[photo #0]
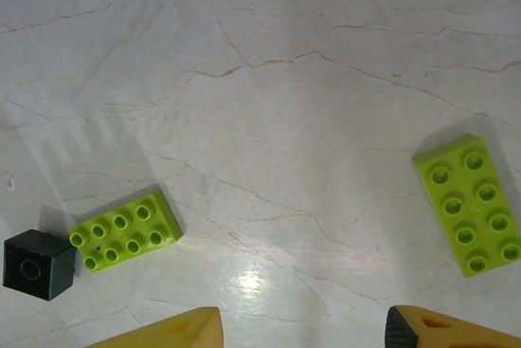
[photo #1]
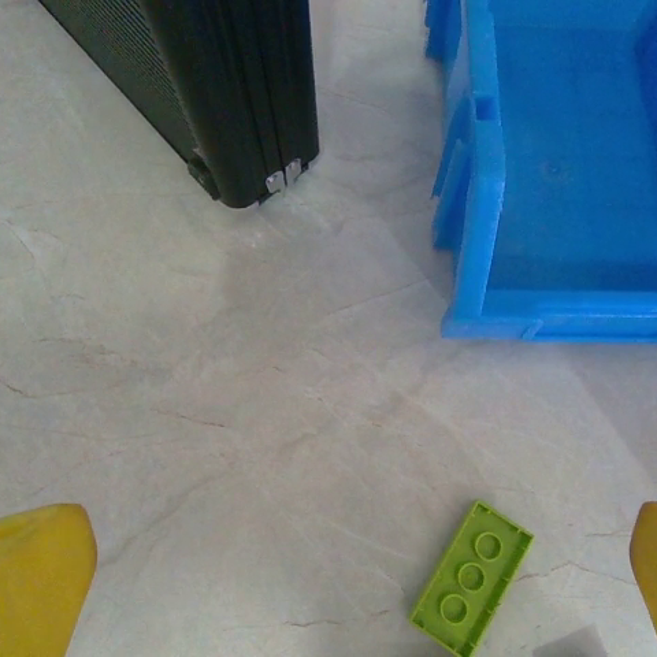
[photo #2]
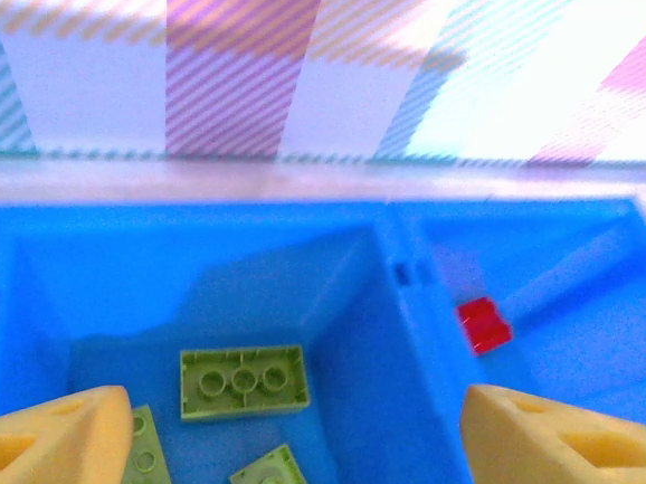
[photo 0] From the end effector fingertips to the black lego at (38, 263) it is 19.7 centimeters.
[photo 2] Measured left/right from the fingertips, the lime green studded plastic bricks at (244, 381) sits 2.6 centimeters left.
